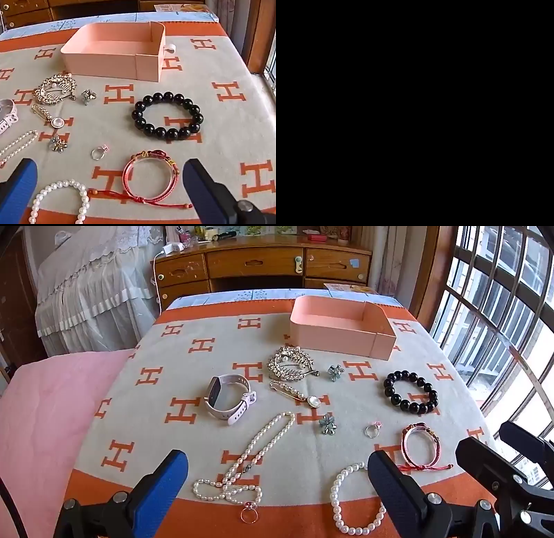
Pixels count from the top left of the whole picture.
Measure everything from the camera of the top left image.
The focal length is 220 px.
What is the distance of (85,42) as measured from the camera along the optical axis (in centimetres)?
43.1

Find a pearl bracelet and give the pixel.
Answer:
(58,213)

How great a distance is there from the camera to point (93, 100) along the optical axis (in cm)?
32.6

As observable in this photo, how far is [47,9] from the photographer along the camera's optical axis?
1.035 meters

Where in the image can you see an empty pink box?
(114,57)

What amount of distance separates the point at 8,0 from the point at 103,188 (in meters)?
1.256

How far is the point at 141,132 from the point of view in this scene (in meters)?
0.280

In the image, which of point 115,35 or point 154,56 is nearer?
point 154,56

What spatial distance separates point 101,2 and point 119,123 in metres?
0.976

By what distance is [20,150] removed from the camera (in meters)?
0.265

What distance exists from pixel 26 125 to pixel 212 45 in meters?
0.382

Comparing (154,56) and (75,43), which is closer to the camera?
(154,56)

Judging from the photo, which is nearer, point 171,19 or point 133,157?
point 133,157

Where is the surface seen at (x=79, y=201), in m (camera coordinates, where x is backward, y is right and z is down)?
(-0.217, -0.062, 0.098)

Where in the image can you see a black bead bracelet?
[167,114]

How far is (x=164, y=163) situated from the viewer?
246 mm

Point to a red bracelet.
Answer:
(150, 180)

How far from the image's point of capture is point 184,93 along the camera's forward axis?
326 millimetres

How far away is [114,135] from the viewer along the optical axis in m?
0.278

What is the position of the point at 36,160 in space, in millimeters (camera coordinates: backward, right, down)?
(-253, -129, 65)

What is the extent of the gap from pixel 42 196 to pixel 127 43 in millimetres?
339
